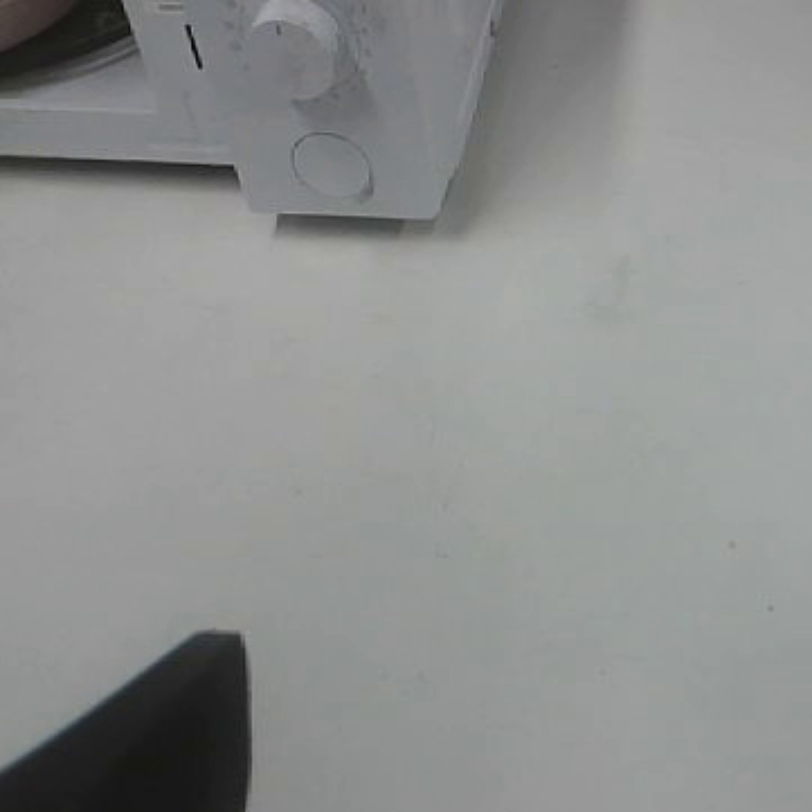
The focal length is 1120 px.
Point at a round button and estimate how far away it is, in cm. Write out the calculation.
Location: (329, 163)
Edges: (293, 166), (370, 166)
Size in the image = 370 - 293 = 77 px
Actual size ≈ 3.5 cm
Depth = focal length × actual size / size in the image = 1120 × 3.5 / 77 = 50.9 cm
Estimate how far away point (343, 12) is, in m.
0.45
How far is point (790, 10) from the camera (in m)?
0.66
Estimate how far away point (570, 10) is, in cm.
67.3
